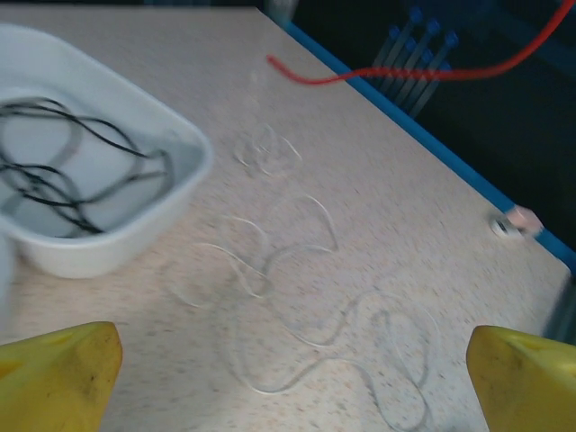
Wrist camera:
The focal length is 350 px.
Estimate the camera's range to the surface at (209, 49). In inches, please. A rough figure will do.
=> 21 inches
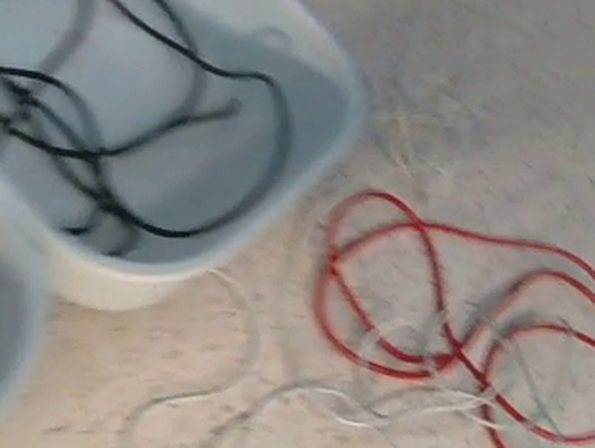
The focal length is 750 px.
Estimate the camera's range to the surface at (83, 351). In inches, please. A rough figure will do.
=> 11 inches
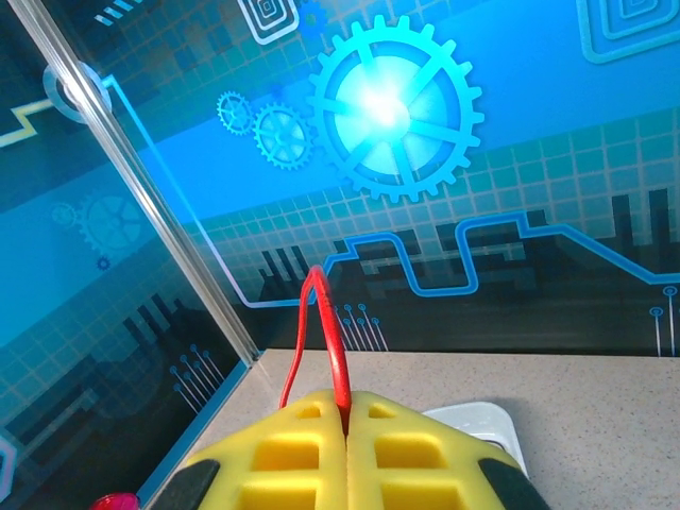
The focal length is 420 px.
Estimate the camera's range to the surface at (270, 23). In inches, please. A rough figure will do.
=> 26 inches
